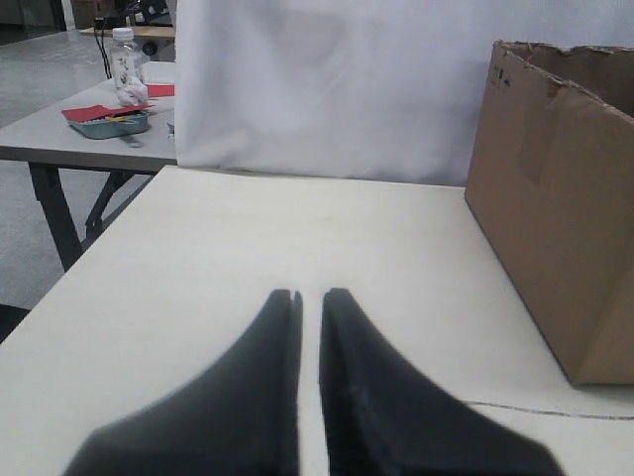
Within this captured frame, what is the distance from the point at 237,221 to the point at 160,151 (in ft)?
0.927

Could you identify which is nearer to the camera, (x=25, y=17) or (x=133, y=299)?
(x=133, y=299)

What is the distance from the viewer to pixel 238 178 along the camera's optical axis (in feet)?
2.260

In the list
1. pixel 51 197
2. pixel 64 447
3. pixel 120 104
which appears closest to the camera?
pixel 64 447

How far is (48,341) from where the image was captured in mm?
395

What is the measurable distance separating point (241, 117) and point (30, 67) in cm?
378.2

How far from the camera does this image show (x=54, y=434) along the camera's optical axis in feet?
1.049

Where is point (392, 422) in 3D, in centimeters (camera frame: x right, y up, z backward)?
(1.0, -2.6, -6.1)

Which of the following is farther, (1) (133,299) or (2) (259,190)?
(2) (259,190)

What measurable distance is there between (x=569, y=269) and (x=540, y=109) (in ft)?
0.494

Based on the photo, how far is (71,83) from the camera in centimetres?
328.6

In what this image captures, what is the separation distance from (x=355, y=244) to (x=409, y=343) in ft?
0.523

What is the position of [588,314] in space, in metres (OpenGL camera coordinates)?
(0.193, -0.070, -0.347)

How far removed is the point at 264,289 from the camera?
1.523 ft

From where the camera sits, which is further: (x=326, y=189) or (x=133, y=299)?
(x=326, y=189)

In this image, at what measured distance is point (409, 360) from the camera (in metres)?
0.388

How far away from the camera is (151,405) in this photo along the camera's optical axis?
342 mm

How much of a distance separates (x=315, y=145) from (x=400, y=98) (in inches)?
5.09

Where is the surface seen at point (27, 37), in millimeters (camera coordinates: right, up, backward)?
(-2803, 1739, -4796)

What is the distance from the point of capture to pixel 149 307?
0.435 m

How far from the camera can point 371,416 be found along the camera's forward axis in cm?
6.3

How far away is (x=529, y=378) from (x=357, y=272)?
182 millimetres

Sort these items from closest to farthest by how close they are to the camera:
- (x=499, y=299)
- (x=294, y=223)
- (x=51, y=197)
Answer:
(x=499, y=299) → (x=294, y=223) → (x=51, y=197)
